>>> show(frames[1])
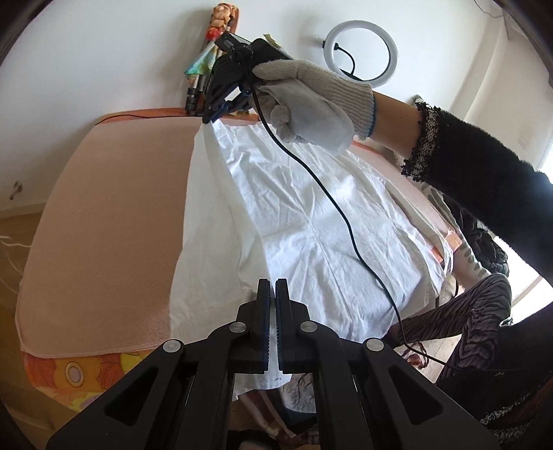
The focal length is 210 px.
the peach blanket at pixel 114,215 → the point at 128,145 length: 7.5 inches.
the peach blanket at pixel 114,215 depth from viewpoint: 7.9 inches.
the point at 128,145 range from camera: 12.0 inches.
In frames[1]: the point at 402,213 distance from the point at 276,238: 14.8 inches.
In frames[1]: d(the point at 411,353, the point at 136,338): 33.4 inches.
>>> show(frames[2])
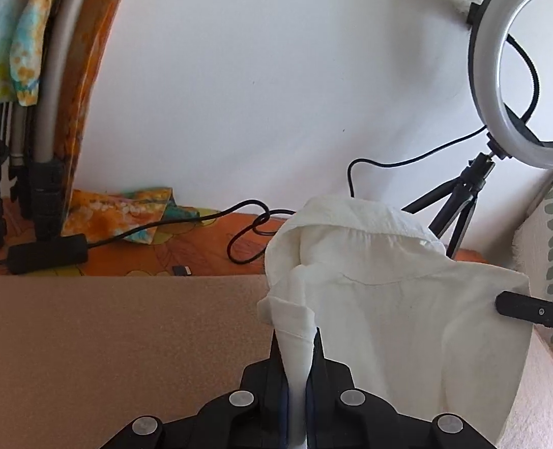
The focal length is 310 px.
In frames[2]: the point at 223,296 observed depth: 9.3 inches.
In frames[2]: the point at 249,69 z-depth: 9.2 inches.
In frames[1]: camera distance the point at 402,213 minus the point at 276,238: 7.9 inches.
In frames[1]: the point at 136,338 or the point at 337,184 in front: The point at 136,338.
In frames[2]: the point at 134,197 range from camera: 10.4 inches.
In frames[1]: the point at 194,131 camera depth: 15.8 inches.
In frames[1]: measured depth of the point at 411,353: 22.2 inches.
